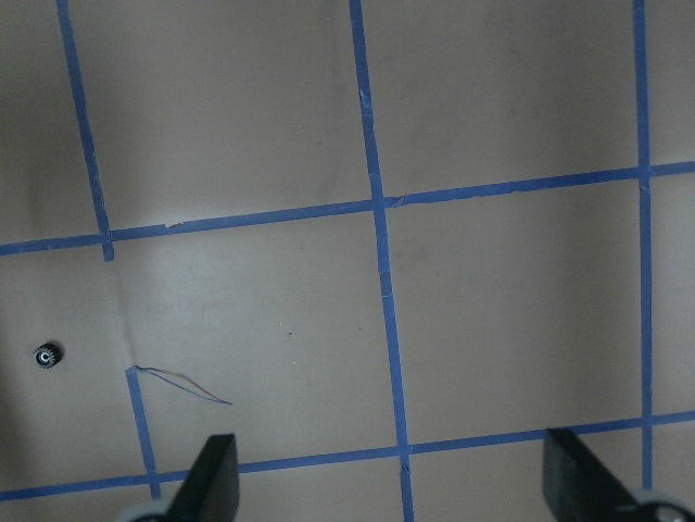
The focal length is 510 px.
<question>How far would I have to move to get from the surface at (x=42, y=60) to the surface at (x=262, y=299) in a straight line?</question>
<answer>Roughly 0.275 m.</answer>
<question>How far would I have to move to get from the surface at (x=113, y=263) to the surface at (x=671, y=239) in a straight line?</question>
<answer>Roughly 0.506 m.</answer>
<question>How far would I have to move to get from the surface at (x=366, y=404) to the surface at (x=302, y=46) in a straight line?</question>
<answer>Roughly 0.326 m.</answer>
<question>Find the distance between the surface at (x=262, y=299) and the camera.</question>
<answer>Estimated at 0.463 m.</answer>
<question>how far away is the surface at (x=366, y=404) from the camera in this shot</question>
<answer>The surface at (x=366, y=404) sits about 0.482 m away.</answer>
